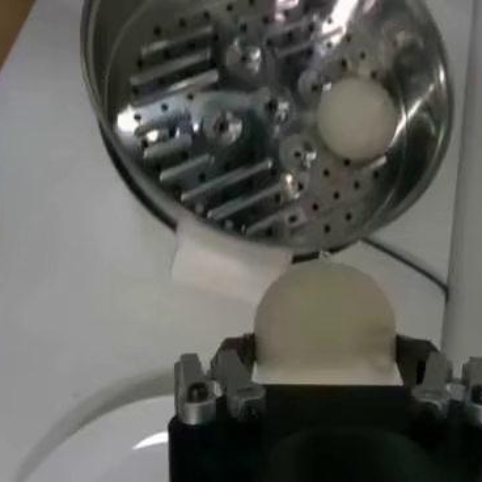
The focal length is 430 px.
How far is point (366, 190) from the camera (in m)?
0.406
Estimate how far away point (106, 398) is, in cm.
43.7
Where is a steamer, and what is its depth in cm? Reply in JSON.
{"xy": [195, 144], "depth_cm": 37.1}
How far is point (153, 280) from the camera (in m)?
0.476
